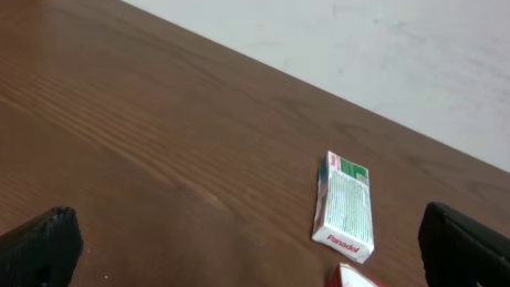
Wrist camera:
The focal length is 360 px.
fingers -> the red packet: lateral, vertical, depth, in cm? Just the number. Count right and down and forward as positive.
[8.3, 16.8, 10.9]

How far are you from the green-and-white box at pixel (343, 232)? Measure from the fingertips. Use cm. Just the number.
24.8

